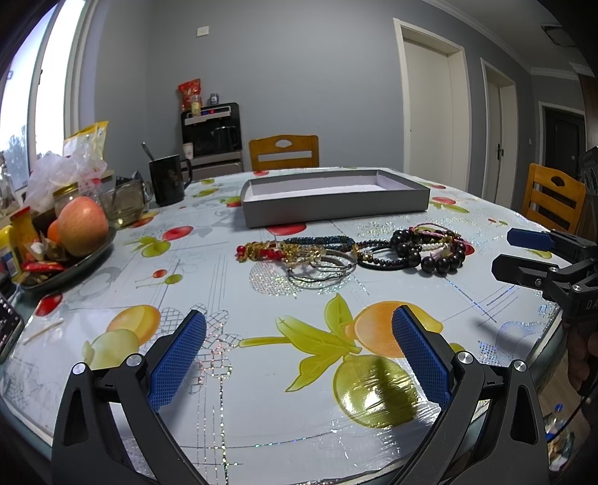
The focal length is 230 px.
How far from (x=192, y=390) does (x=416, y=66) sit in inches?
93.12

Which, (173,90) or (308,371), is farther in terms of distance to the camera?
(173,90)

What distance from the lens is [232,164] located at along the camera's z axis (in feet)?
3.777

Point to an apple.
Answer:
[82,228]

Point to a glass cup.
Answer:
(125,205)

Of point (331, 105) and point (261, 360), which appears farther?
point (331, 105)

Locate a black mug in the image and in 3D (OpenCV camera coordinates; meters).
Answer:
(168,179), at (-0.303, -0.156, 0.457)

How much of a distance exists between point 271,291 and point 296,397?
0.093m

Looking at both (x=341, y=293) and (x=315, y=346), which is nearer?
(x=315, y=346)

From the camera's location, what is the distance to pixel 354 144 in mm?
1560

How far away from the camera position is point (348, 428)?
0.078m

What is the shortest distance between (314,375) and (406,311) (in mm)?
58

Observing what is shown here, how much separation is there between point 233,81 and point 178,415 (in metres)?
1.689

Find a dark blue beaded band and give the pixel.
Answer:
(318, 241)

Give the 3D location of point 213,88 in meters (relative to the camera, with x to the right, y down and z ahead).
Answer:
(-0.580, -1.070, 1.202)

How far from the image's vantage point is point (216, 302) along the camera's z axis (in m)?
0.168

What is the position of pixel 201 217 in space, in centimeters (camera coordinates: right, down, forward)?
(-16.9, -5.1, 37.0)

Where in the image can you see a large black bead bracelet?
[434, 254]

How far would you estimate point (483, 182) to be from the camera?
1.971m

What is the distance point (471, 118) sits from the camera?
156.1cm

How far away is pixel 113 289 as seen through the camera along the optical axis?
0.180 metres

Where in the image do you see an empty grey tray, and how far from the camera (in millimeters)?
(336, 211), 309 millimeters

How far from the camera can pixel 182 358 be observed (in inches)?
3.26
